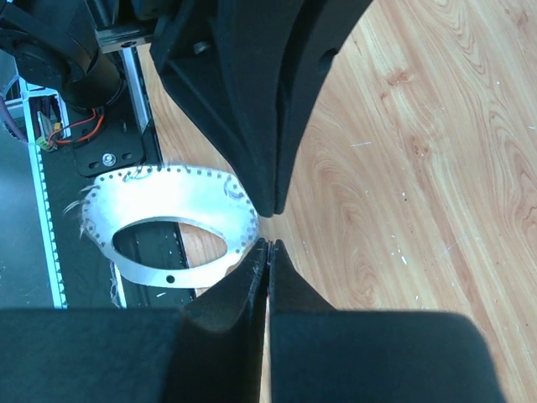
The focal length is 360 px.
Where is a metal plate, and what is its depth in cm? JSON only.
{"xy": [190, 195], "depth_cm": 35.5}
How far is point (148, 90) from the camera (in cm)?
40.6
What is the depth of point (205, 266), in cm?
35.7
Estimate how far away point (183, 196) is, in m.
0.355
